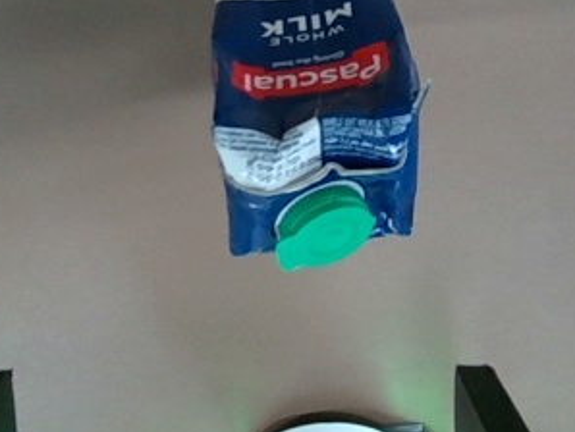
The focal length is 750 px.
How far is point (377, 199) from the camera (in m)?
0.25
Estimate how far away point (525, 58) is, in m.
0.45
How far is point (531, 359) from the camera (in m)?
0.62
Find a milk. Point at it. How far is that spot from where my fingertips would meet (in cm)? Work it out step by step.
Where the fingertips would meet: at (235, 378), depth ≈ 16.4 cm
Milk: at (315, 105), depth ≈ 23.7 cm
Forward = object depth - fingertip depth = 23.7 - 16.4 = 7.3 cm
Right of the fingertips ≈ 2.1 cm
Down from the fingertips ≈ -6.0 cm
Straight-line distance = √(forward² + right² + down²) = √(7.3² + 2.1² + (-6.0)²) = 9.7 cm
